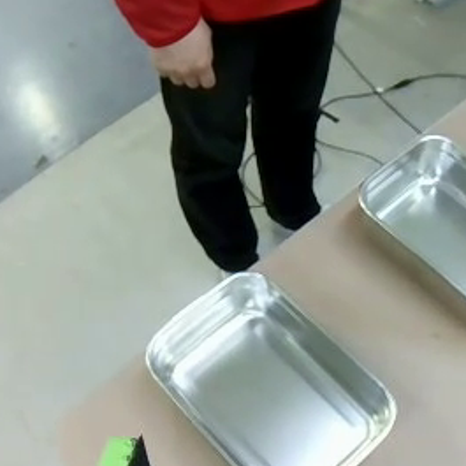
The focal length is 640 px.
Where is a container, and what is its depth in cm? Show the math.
Pixel: (287, 407)
Opposite edges: (211, 442), (325, 334)
Size in pixels = √((325 − 211)² + (442 − 334)²) = 157 px
Actual size ≈ 12.9 cm
Depth = focal length × actual size ÷ size in pixels = 640 × 12.9 ÷ 157 = 52.6 cm
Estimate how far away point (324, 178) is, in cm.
176.6
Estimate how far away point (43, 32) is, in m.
2.16
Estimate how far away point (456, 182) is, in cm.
62.7
